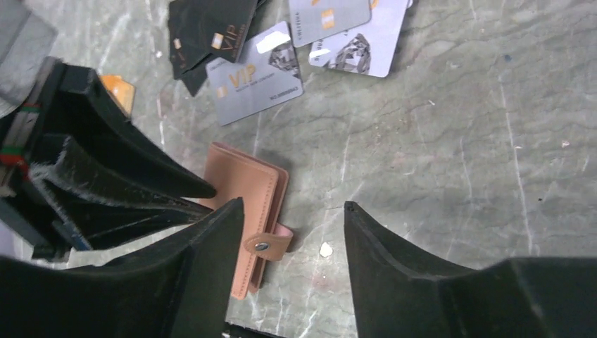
[request] If this image loads line by line from the bottom up, which of the wallet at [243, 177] or the credit card at [253, 84] appears on screen first?
[reply] The wallet
[request] If the photo were a map with north at the top, would the credit card at [253, 84] be south of the wallet?
[reply] No
